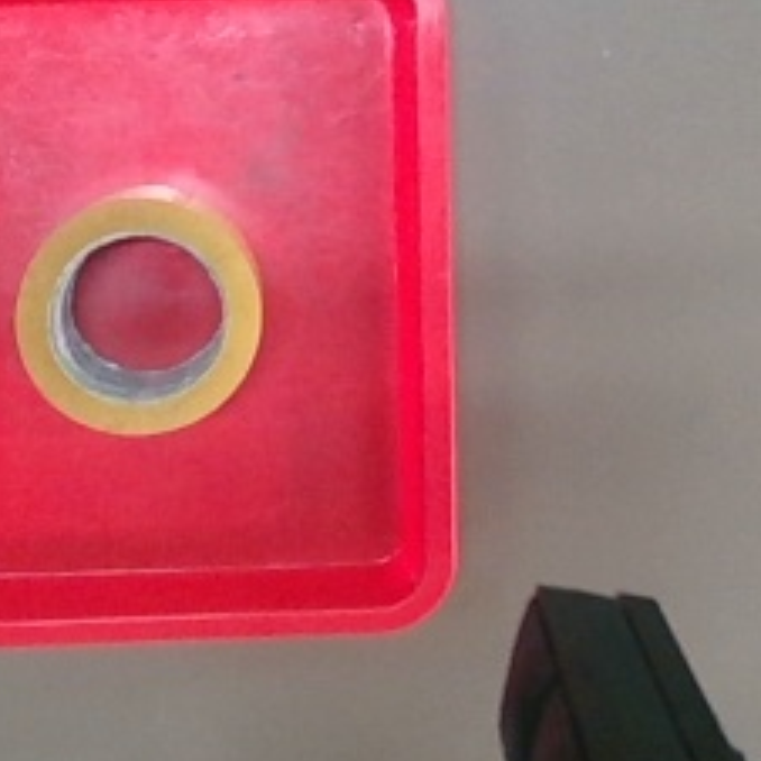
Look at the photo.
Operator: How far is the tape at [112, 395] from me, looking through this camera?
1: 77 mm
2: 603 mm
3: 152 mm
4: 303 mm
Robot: 2
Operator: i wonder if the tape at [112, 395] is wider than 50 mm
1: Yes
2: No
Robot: 1
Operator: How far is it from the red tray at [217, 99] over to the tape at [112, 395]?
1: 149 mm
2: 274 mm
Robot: 1
